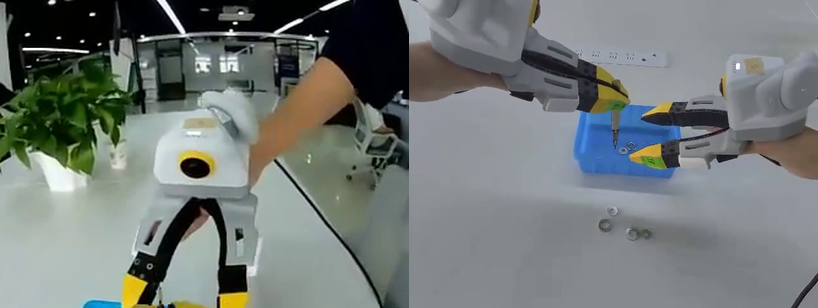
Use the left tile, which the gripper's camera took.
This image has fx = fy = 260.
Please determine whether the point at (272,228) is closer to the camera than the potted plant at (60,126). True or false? true
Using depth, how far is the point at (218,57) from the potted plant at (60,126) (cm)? approx. 571.6cm
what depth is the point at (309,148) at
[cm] approx. 369.9cm
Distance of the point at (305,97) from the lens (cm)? approx. 29.5cm
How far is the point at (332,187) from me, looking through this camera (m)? approx. 2.502m
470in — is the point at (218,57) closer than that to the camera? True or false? true
